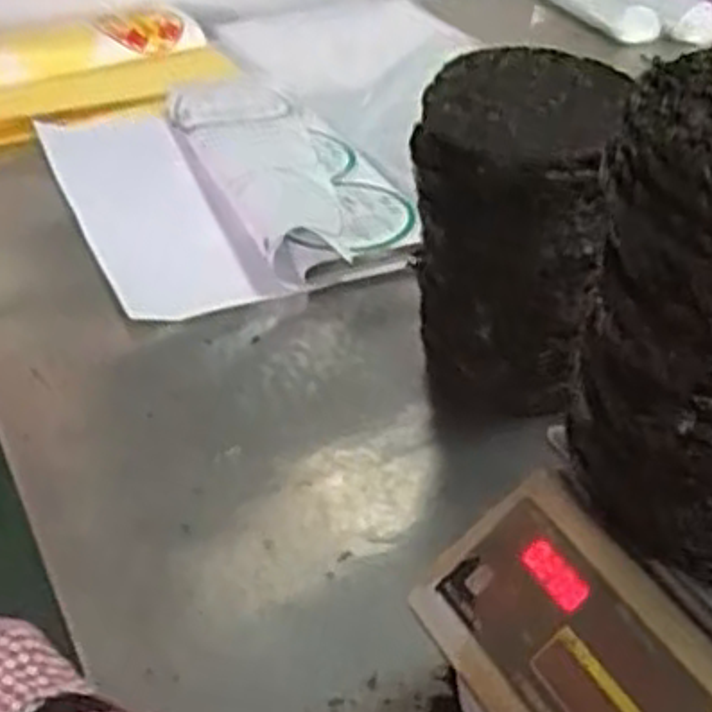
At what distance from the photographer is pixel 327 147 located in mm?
1489

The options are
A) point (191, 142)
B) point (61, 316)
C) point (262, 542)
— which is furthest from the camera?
point (191, 142)

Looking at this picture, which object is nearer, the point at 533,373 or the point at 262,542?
the point at 262,542

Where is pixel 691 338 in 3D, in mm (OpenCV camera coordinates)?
(151, -9, 478)

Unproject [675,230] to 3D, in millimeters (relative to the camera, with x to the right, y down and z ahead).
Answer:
(141, -56, 475)

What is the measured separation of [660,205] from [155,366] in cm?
76.4

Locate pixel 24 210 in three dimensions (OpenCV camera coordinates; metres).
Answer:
(-0.397, -0.171, 1.445)

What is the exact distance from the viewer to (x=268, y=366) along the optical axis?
1161mm

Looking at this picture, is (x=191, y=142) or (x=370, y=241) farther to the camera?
(x=191, y=142)

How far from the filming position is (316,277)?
1280 millimetres

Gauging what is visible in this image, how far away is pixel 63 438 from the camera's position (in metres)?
1.074

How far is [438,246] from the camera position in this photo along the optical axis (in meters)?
1.033

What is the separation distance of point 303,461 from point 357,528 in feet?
0.347

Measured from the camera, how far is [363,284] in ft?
4.193

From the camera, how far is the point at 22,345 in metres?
1.199

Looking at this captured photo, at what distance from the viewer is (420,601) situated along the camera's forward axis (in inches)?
26.06

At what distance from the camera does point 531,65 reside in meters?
1.051

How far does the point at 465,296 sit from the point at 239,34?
3.115 feet

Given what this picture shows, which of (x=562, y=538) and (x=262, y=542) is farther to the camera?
(x=262, y=542)

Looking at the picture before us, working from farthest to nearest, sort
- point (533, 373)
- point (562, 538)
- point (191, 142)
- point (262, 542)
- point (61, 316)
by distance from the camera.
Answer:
point (191, 142) > point (61, 316) > point (533, 373) > point (262, 542) > point (562, 538)

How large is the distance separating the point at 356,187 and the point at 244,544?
0.584 m

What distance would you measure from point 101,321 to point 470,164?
0.485 meters

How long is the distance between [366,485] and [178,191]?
592 millimetres
